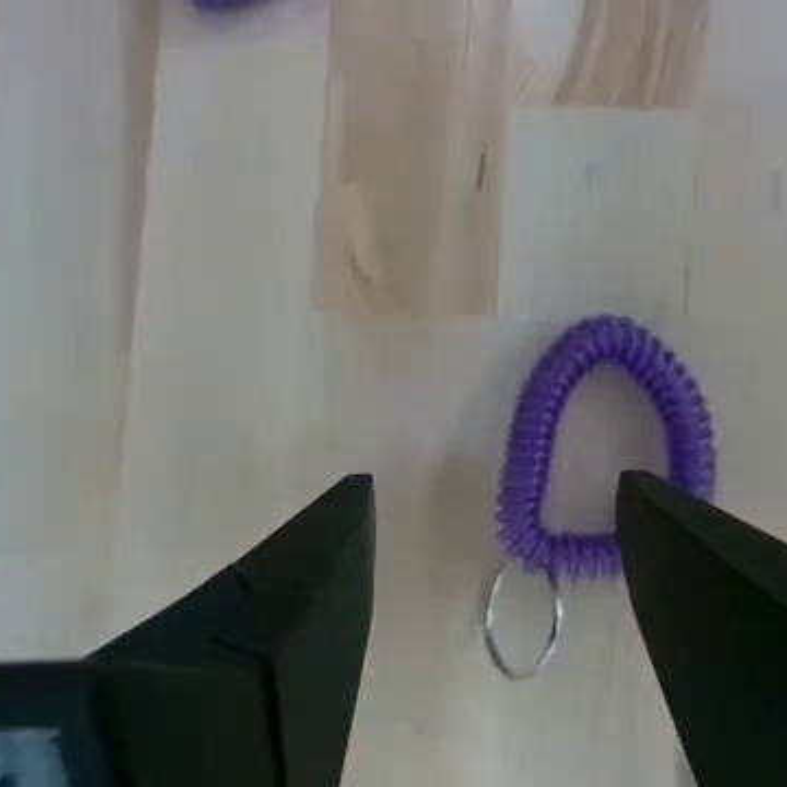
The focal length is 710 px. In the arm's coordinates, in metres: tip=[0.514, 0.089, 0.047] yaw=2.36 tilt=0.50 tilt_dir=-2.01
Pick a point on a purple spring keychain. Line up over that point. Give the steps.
Purple spring keychain: at (606, 455)
Spot straight below the gripper: (530, 499)
Error right in the picture ≈ 0.017 m
Error up in the picture ≈ 0.010 m
Picture right, in the arm's axes = (cos(yaw), sin(yaw)) = (cos(2.36), sin(2.36)) = (-0.710, 0.704)
Picture up, in the arm's axes = (-sin(yaw), cos(yaw)) = (-0.704, -0.710)
Move = error right × picture right + error up × picture up = 0.017 × (-0.710, 0.704) + 0.010 × (-0.704, -0.710) = (-0.019, 0.005) m
New position = tip + move = (0.514, 0.089) + (-0.019, 0.005) = (0.495, 0.094) m
Distance to move = √((-0.019)² + 0.005²) = 0.01965 m
Lined up before the move (within 0.02 m)? 0.01965 < 0.02, so yes
